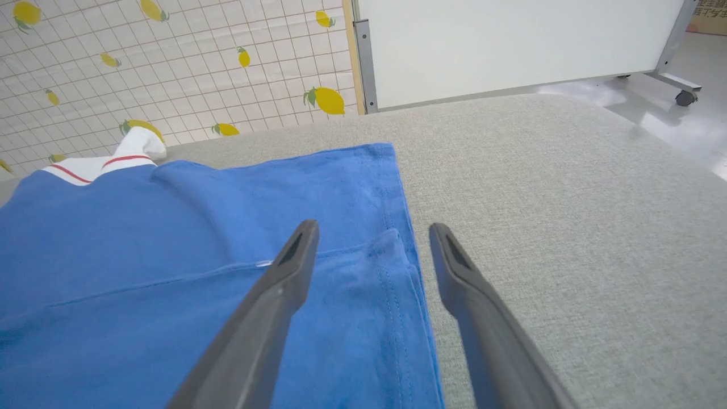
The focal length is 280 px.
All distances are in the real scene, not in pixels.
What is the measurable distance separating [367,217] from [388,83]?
2.926ft

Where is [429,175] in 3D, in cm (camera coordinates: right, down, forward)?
(6.0, -2.6, 25.4)

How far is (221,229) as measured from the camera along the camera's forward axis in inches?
8.85

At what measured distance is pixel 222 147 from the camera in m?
0.355

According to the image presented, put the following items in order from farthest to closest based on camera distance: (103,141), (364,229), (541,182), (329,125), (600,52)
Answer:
(600,52) → (103,141) → (329,125) → (541,182) → (364,229)

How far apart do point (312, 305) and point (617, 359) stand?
0.165 m

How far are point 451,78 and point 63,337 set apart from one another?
111.7cm

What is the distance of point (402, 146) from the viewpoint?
11.79 inches

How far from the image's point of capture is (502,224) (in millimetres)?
204

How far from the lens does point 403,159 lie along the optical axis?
279mm

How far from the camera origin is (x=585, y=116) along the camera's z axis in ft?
1.071

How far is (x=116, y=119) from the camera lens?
83.2cm

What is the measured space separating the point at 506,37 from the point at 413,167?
95.2cm

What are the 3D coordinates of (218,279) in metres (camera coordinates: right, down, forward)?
(-0.100, 0.052, 0.192)

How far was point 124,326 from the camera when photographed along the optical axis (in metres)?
0.174

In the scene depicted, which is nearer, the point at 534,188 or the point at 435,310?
the point at 435,310

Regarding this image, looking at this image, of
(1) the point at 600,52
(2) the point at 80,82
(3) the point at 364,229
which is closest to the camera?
(3) the point at 364,229

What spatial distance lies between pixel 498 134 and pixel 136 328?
35.4 centimetres

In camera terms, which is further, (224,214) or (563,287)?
(224,214)

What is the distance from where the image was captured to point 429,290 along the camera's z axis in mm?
171

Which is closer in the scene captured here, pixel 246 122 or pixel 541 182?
pixel 541 182

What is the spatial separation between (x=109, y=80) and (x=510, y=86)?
1308 millimetres

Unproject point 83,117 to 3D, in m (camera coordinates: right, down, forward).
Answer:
(-0.855, -0.265, 0.815)
